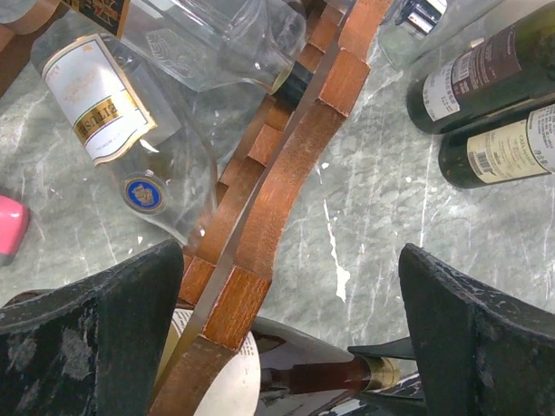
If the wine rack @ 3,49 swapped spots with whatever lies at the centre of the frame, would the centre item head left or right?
Left.
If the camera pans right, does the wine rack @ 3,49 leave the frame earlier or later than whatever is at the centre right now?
Earlier.
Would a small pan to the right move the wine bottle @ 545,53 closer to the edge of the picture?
No.
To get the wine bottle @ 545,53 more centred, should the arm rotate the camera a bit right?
Yes.
